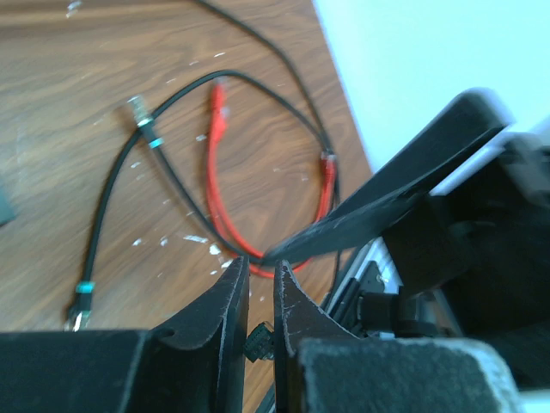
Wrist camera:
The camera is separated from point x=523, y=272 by 13 cm.
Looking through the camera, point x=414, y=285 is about 18 cm away.
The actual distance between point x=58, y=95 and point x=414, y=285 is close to 28 cm.
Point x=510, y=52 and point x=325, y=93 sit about 30 cm from each other.
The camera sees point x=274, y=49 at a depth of 47 cm.
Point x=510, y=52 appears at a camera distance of 53 cm.
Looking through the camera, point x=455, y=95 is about 60 cm away.
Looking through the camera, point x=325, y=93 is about 57 cm away.
